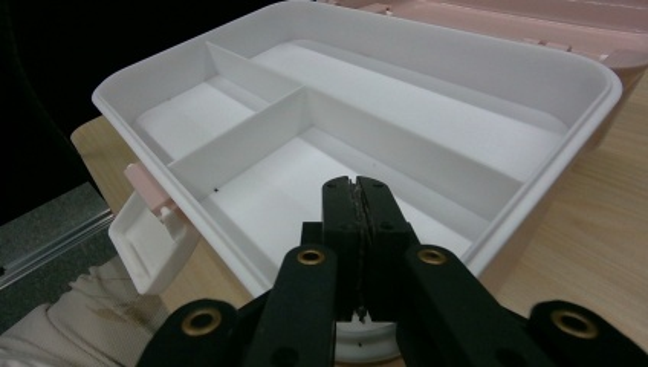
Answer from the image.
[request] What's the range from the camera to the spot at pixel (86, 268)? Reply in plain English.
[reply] Maybe 1.084 m.
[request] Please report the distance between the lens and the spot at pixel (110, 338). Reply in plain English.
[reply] Looks like 0.293 m.
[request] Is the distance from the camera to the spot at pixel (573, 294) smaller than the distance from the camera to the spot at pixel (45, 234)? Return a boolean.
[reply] true
